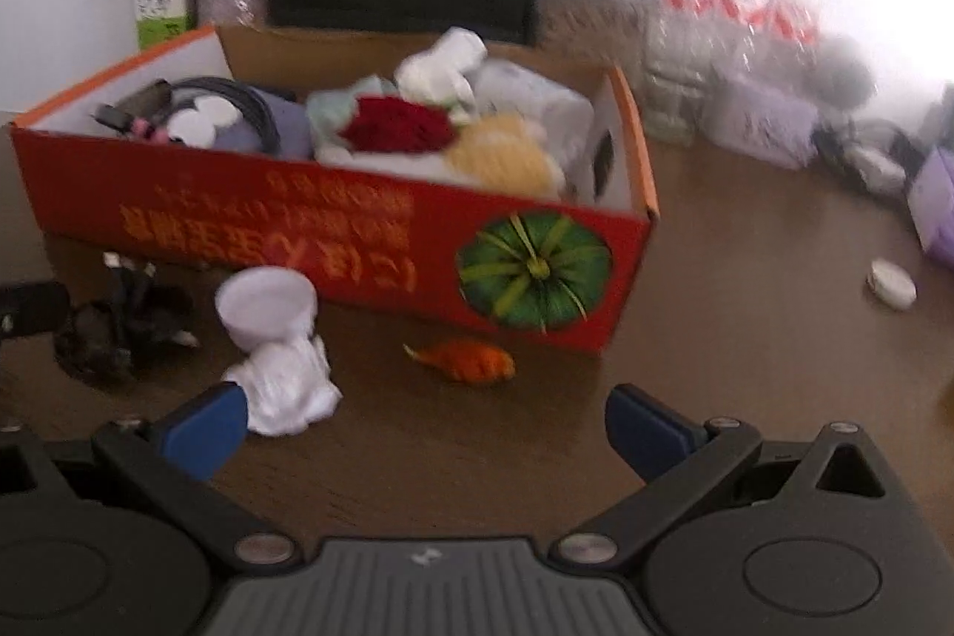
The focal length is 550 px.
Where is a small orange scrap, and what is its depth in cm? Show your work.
Location: (470, 362)
Edge pixels: (417, 361), (513, 361)
Span in pixels = 513 - 417 = 96 px
Physical span ~ 3.8 cm
Distance = focal length * physical span / span in pixels = 550 * 3.8 / 96 = 21.8 cm
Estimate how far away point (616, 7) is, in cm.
43.9
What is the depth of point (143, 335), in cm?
20.1
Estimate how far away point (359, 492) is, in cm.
17.0
